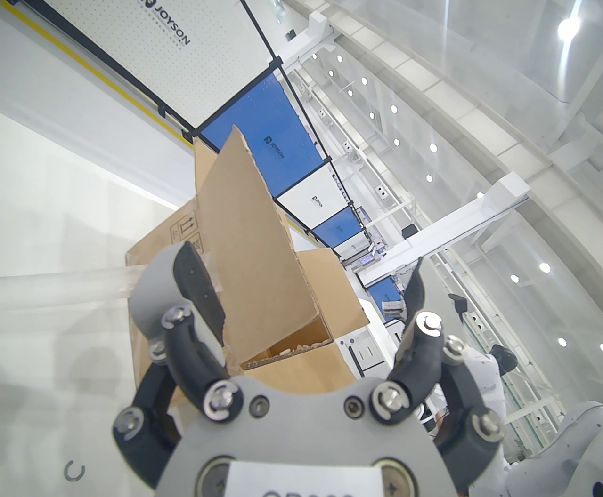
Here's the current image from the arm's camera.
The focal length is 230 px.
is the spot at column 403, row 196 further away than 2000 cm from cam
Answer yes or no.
no
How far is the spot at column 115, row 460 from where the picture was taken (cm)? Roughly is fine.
21 cm
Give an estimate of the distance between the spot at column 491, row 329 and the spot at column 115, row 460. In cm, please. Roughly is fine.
781 cm
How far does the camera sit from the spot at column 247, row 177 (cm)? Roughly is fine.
22 cm
